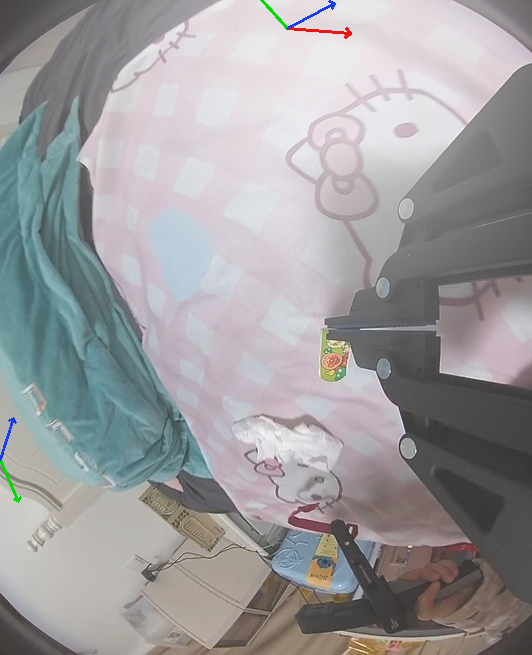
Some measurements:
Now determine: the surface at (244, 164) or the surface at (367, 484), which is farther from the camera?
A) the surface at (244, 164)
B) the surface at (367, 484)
B)
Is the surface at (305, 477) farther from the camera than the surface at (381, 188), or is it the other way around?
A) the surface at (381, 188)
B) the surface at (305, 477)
B)
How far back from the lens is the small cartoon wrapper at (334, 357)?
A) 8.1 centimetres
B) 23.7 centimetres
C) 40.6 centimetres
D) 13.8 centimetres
D)
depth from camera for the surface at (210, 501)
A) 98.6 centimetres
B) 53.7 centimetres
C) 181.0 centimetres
B)
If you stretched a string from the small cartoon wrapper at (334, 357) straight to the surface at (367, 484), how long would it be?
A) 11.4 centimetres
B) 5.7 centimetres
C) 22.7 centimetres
C)
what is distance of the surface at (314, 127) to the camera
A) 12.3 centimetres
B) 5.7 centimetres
A)
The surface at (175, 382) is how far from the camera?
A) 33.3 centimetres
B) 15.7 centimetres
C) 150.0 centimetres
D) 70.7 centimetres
A)
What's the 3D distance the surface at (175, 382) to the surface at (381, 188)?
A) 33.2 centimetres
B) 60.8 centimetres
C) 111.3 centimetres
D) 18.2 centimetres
A)
